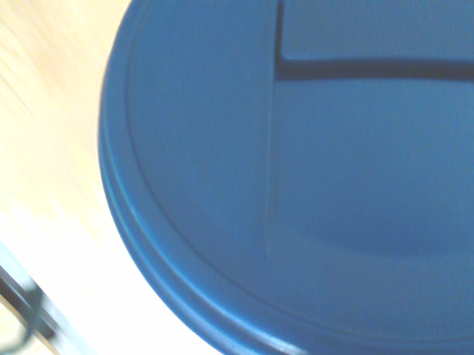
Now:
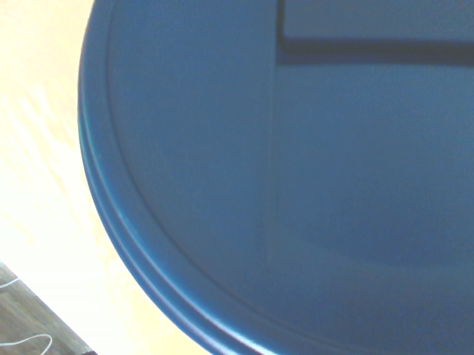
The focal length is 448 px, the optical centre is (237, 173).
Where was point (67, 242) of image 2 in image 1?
[132, 301]
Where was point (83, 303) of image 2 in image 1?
out of view
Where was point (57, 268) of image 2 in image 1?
[123, 330]
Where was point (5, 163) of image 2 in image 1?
[76, 219]
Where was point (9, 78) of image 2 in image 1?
[80, 134]
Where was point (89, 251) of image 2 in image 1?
[152, 310]
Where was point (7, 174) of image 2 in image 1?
[77, 230]
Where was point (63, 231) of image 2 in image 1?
[128, 287]
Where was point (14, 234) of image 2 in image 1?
[83, 294]
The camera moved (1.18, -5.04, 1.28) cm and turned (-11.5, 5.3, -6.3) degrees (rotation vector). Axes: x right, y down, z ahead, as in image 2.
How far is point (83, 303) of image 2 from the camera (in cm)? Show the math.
Match in image 1: out of view, so can't triangulate
Estimated depth ≈ 57.5 cm
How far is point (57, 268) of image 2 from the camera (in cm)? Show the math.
Match in image 1: (123, 330)
Lens distortion: small
Without the rotation = (123, 330) rotated by (11.5, -5.3, 6.3) degrees = (72, 222)
Disparity in y = 222 − 268 = -46 px
Pixels from centre = 222 − 173 = 49 px
Depth = (focal length × move down − pixels from centre × move ahead) ÷ disparity = (448 × (-5.04) − 49 × 1.28) ÷ (-46) = (-2257.92 − 62.72) ÷ (-46) = -2320.64 ÷ (-46) = 50.4 cm
